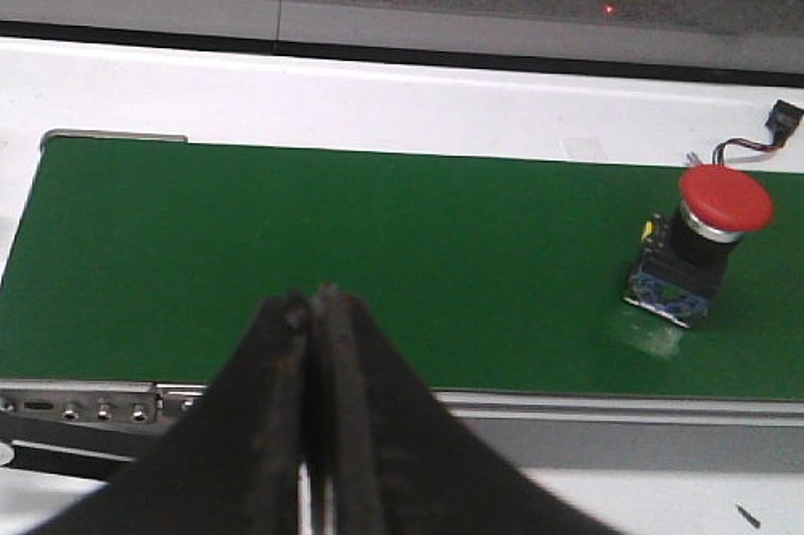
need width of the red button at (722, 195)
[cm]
about 3.8 cm
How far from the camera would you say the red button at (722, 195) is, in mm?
about 359 mm
